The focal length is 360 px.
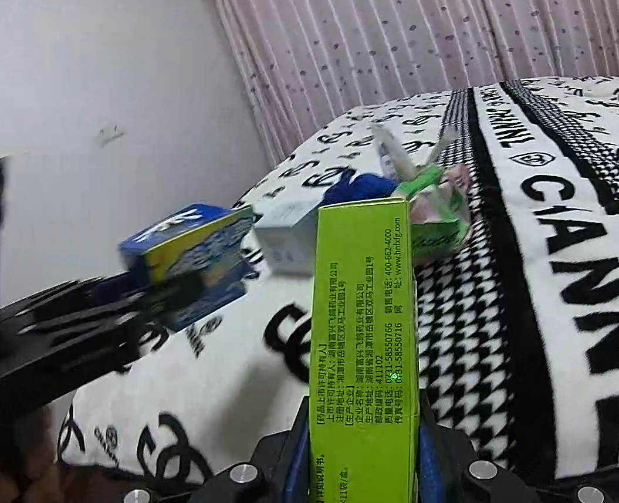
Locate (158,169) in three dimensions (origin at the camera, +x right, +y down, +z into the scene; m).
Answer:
(-0.819, -0.462, 1.803)

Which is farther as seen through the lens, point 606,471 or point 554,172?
point 554,172

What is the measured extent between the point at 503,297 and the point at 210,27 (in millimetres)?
2722

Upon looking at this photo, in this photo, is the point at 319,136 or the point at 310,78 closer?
the point at 319,136

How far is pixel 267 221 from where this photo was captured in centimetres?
38.3

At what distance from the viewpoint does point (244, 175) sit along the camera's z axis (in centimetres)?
244.8

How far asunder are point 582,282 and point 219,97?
245.8 centimetres

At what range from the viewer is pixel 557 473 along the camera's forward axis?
0.140 meters

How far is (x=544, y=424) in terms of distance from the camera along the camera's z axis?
15.8cm

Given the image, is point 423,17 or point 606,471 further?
point 423,17

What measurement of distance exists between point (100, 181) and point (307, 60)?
1569 mm

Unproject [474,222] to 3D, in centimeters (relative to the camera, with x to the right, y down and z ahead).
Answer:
(17.6, -3.6, 36.2)

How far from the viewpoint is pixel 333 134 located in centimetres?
116.3

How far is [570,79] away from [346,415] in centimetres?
170.7

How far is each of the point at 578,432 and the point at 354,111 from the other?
1.560m

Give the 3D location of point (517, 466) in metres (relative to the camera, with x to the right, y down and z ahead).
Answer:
(0.118, 0.121, 0.154)

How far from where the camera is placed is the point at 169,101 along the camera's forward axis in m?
1.888

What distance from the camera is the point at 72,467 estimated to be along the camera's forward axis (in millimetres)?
378

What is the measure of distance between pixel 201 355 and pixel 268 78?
250.3cm

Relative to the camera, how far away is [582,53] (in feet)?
4.944

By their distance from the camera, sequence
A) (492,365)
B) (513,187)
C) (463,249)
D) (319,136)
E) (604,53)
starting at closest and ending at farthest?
(492,365), (463,249), (513,187), (319,136), (604,53)

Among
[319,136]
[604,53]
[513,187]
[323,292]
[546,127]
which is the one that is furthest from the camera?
[604,53]

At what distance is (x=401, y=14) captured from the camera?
1.898 m
